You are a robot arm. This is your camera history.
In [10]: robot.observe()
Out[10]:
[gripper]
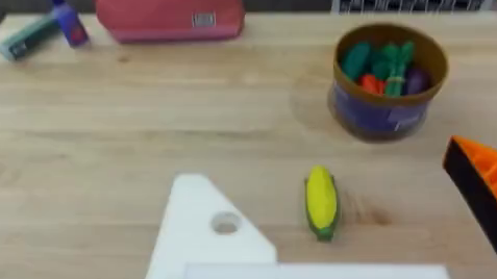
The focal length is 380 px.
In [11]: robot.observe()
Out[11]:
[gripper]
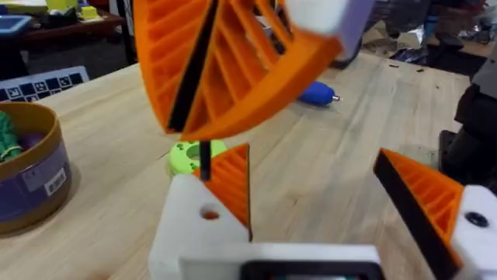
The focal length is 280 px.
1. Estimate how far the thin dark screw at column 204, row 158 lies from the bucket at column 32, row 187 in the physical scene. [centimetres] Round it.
approx. 28 centimeters
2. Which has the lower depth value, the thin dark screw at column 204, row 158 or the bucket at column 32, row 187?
the thin dark screw
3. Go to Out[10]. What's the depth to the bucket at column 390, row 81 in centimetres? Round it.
approx. 46 centimeters
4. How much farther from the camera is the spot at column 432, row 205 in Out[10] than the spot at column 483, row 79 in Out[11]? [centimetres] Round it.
8 centimeters
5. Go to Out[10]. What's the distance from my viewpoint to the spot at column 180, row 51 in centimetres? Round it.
approx. 63 centimeters
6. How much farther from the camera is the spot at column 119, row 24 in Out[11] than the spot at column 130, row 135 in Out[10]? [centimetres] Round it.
94 centimeters
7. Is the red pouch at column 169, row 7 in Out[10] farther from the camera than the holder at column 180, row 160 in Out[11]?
yes
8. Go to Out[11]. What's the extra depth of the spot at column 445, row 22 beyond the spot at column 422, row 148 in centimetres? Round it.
approx. 114 centimeters
